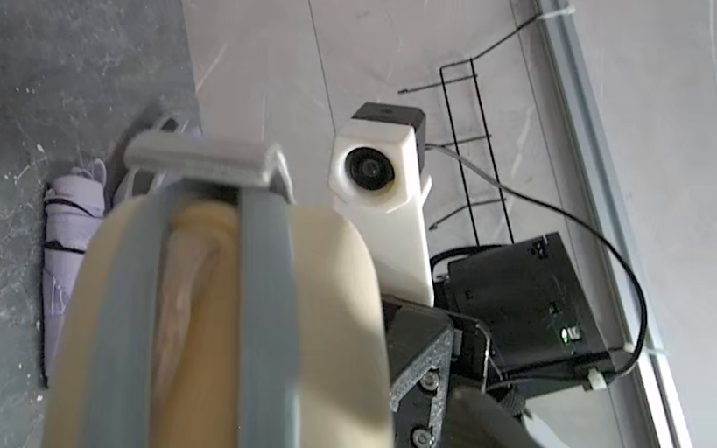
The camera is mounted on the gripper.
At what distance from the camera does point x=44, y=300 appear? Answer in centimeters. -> 42.8
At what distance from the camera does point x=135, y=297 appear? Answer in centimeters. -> 8.9
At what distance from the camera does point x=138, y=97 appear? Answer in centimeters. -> 63.4
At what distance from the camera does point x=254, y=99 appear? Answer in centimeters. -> 87.1
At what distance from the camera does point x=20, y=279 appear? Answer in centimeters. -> 40.4
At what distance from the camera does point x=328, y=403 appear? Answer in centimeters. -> 9.3
